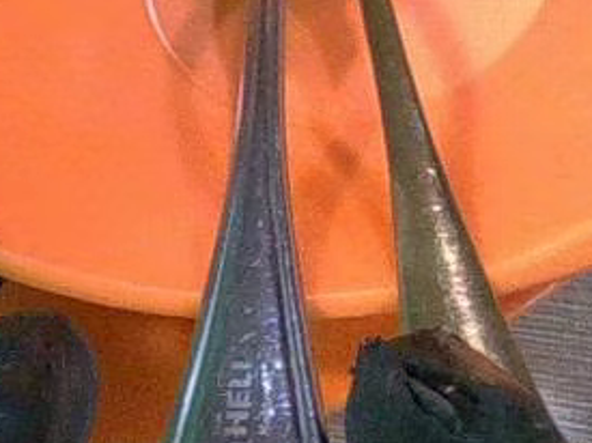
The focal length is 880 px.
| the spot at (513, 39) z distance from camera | 18.9 centimetres |
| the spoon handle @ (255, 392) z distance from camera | 11.4 centimetres |
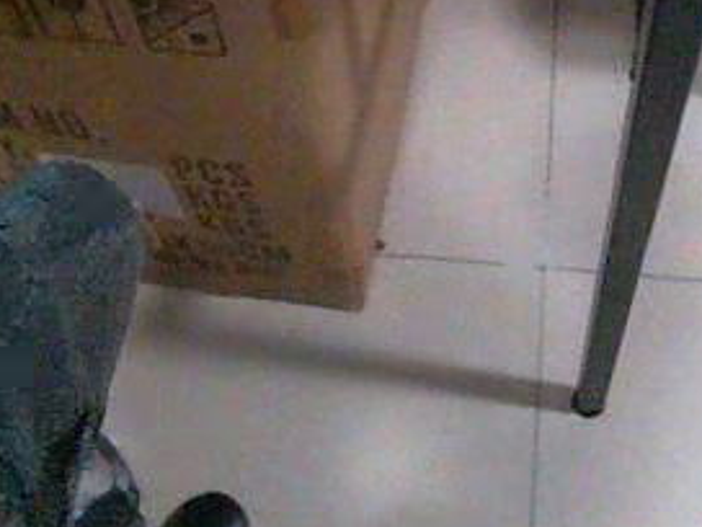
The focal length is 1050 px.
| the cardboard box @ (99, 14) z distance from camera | 59.4 centimetres |
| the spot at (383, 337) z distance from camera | 90.0 centimetres |
